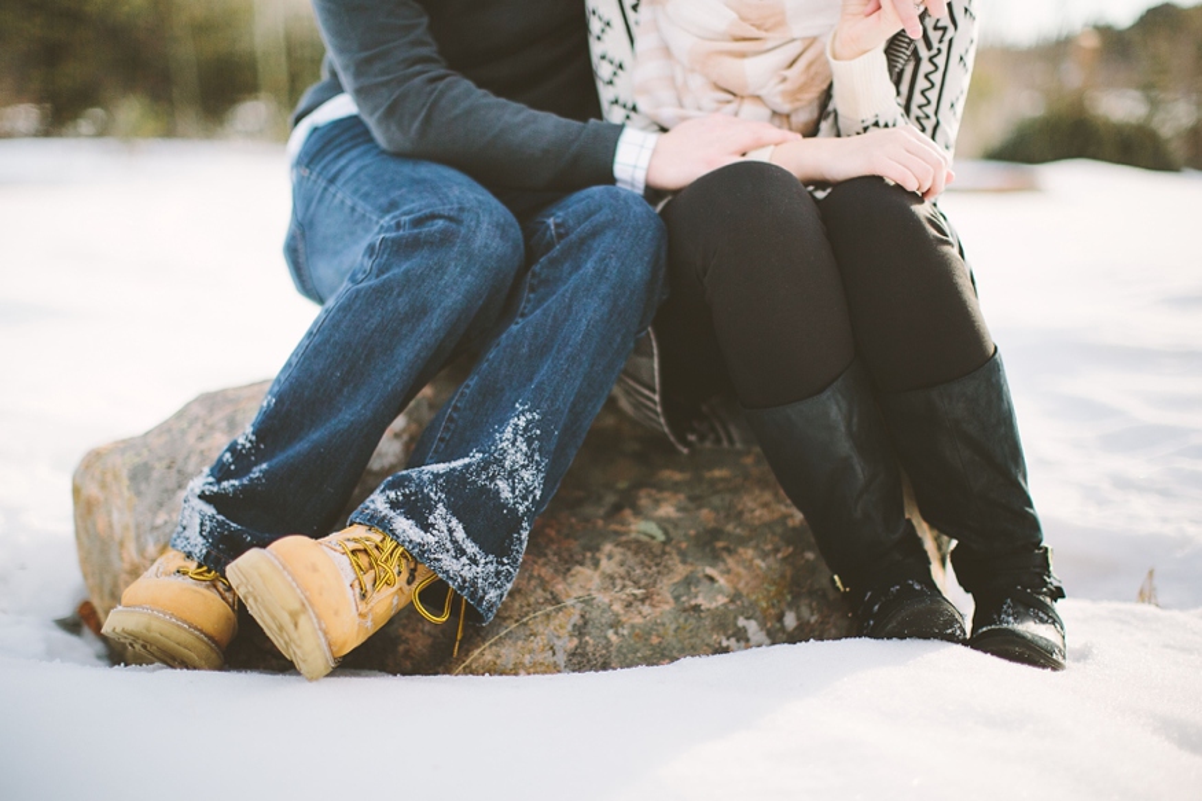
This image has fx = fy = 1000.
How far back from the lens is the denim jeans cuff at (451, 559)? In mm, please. 1544 millimetres.
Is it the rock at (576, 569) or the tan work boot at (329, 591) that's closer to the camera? The tan work boot.
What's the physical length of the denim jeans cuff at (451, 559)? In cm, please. 26.7 centimetres.
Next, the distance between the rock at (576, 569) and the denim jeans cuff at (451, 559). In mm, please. 381 millimetres.
